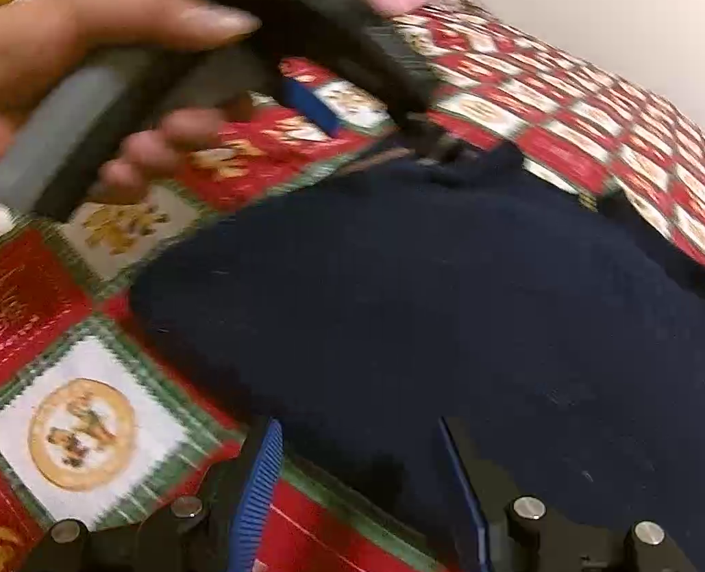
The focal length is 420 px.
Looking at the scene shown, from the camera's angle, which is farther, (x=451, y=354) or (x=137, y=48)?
(x=451, y=354)

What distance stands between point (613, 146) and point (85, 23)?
59.8cm

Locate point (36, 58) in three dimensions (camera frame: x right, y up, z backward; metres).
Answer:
(-0.102, 0.077, -0.093)

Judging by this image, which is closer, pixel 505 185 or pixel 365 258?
pixel 365 258

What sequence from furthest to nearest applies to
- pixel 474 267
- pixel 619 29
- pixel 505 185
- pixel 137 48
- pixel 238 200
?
pixel 619 29 > pixel 505 185 > pixel 238 200 > pixel 474 267 > pixel 137 48

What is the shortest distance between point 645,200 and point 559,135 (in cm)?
12.3

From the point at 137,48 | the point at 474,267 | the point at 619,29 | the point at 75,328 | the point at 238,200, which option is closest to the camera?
the point at 137,48

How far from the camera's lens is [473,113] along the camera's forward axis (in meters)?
0.401

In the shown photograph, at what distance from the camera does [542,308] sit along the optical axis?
20.8 centimetres

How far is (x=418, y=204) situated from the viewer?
0.243 meters

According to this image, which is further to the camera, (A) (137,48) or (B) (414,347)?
(B) (414,347)

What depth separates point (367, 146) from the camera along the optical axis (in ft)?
1.086

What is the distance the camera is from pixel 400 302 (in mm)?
194

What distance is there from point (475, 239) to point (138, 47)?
0.641 ft

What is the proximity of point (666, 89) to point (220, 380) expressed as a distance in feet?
6.468

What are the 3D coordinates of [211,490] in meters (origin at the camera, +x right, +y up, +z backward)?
(-0.030, -0.043, -0.078)

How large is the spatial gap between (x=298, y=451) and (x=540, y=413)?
0.360 feet

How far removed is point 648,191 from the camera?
40.0 cm

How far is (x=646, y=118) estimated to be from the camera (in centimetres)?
68.4

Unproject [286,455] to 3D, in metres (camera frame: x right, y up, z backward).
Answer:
(-0.026, -0.065, -0.152)

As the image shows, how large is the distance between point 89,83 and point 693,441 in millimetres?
325

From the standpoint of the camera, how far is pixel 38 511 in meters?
0.112

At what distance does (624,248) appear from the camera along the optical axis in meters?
0.262
